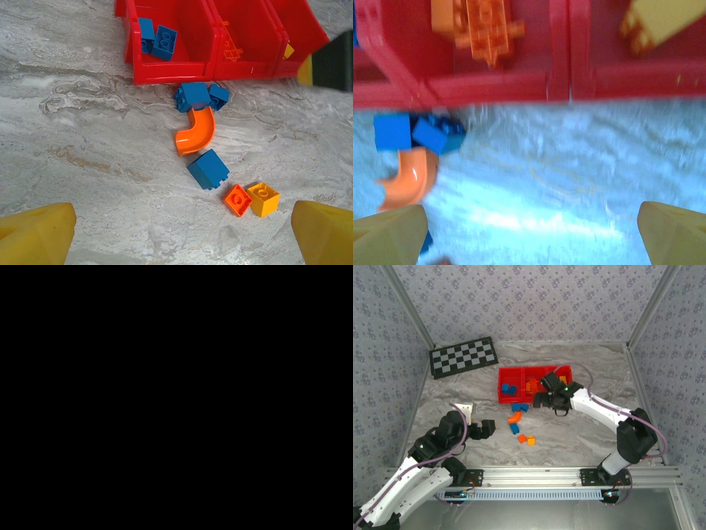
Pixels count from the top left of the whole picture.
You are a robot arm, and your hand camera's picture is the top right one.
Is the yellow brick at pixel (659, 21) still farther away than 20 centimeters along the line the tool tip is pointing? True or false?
False
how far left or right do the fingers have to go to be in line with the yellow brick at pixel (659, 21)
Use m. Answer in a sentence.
Relative to the jaws, the side-to-side position of the yellow brick at pixel (659, 21) is 0.081 meters right.
